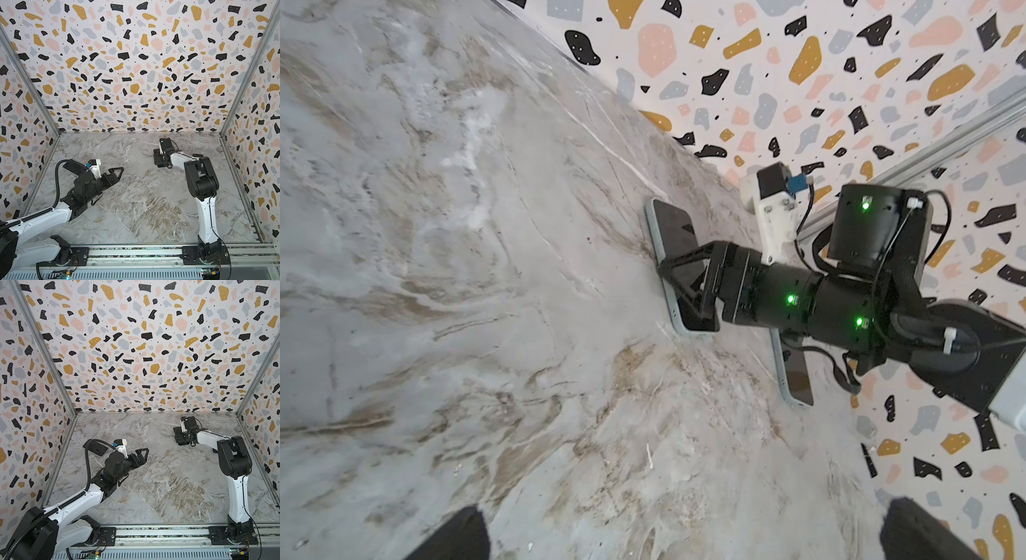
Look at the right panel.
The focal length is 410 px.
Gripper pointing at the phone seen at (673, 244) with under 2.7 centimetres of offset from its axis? no
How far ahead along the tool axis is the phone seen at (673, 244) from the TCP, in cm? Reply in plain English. The gripper's remaining advance to be level with the phone seen at (673, 244) is 36.0 centimetres.
